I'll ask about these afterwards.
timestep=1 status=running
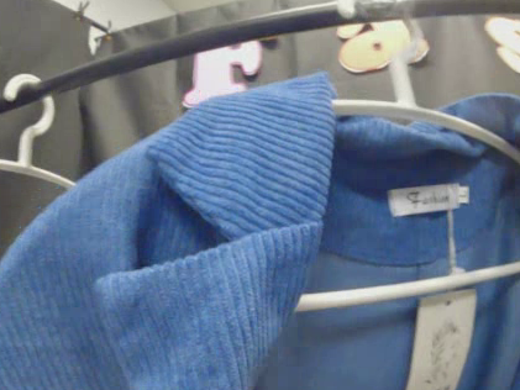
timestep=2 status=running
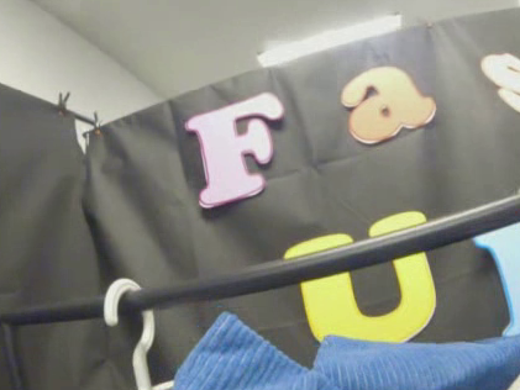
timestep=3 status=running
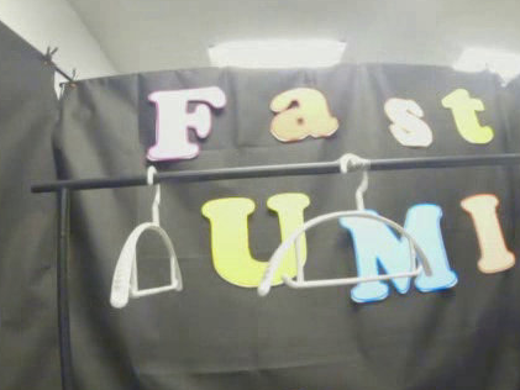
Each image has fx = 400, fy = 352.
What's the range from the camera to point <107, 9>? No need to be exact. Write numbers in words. Two thousand four hundred forty-eight millimetres
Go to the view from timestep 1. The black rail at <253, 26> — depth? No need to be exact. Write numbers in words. Two hundred thirty-six millimetres
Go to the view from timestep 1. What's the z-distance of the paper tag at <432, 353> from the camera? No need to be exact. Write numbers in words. One hundred ninety-two millimetres
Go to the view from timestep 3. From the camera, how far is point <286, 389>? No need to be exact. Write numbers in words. Nine hundred fifty-eight millimetres
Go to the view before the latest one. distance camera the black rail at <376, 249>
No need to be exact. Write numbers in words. Two hundred nineteen millimetres
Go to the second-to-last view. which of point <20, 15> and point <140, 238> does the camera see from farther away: Point <20, 15>
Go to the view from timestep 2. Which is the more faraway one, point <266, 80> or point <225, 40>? Point <225, 40>
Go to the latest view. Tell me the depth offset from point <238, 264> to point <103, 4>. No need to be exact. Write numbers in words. One thousand two hundred thirty-eight millimetres
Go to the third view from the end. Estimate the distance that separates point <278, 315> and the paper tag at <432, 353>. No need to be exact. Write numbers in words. One hundred thirty-nine millimetres
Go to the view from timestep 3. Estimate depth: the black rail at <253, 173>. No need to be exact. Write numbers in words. Five hundred seventy-eight millimetres
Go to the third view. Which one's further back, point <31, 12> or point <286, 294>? Point <31, 12>
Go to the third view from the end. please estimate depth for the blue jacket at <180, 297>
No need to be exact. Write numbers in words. One hundred three millimetres
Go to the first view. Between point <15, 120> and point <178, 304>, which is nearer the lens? Point <178, 304>
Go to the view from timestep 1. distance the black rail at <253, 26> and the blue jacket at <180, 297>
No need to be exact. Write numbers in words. Two hundred six millimetres
